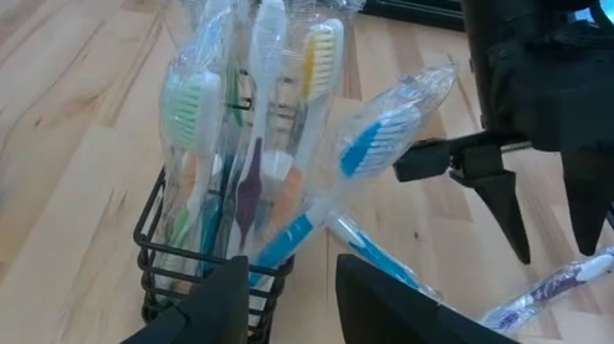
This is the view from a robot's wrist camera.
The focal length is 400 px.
<question>Distance from the jaw tips to the toothbrush at <325, 42> along the approach axis?</question>
<answer>~2.4 inches</answer>
<question>Left or right: which way must the jaws travel to line up with the toothbrush at <325, 42>?</question>
<answer>right</answer>
<question>How far should the fingers shift up or down, in the wrist frame, to be in line with the toothbrush at <325, 42>?</question>
<answer>2.3 inches up</answer>
